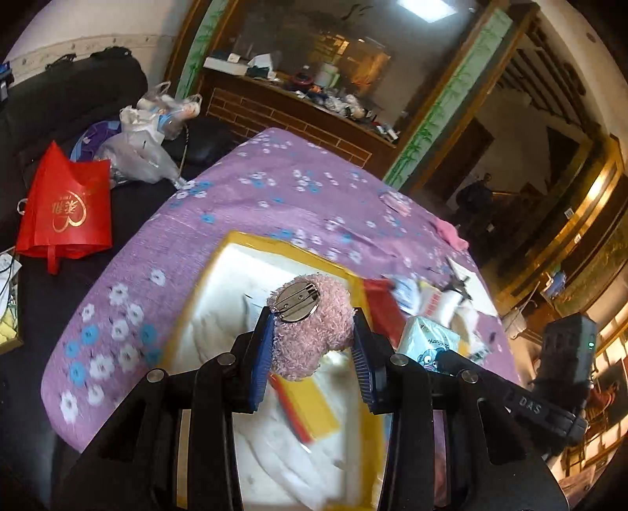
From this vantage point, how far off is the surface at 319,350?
Estimated at 4.1 inches.
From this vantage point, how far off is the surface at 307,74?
Estimated at 41.1 inches.
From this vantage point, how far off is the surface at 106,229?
Estimated at 18.3 inches.
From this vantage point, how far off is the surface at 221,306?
Estimated at 9.4 inches.
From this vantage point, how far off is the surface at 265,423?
Estimated at 6.5 inches.
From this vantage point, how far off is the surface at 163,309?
Estimated at 8.1 inches.
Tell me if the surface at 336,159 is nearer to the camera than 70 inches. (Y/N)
Y
